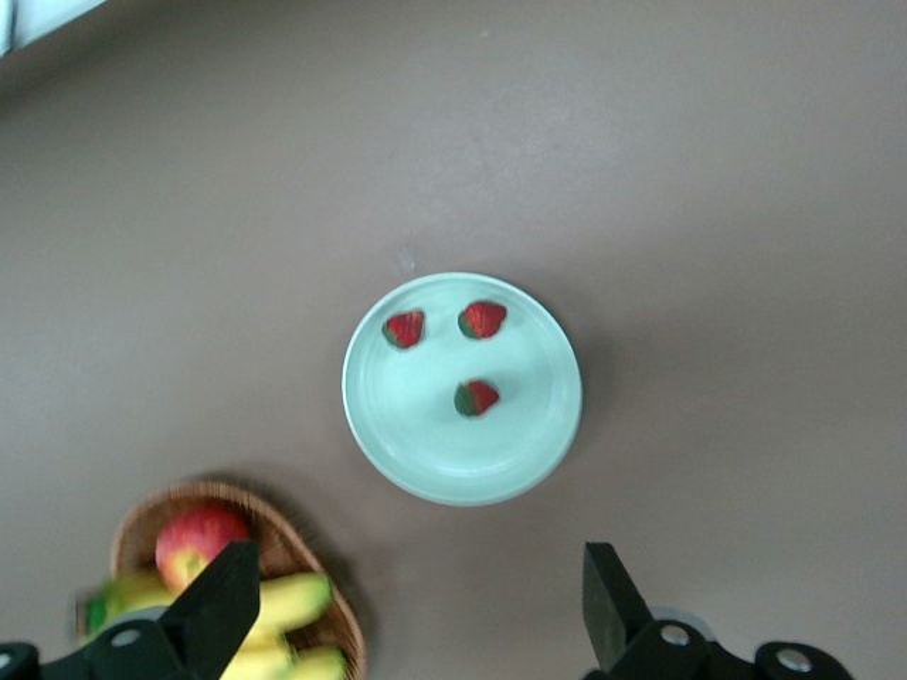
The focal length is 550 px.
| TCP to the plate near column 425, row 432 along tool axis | 31.2 centimeters |
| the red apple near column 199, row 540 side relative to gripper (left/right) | left |
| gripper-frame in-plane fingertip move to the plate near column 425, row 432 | left: 1.8 centimeters, down: 4.1 centimeters |
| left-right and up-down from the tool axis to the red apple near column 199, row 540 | left: 21.1 centimeters, down: 13.0 centimeters |
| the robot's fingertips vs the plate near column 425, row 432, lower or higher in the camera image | lower |
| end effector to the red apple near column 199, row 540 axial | 29.0 centimeters |
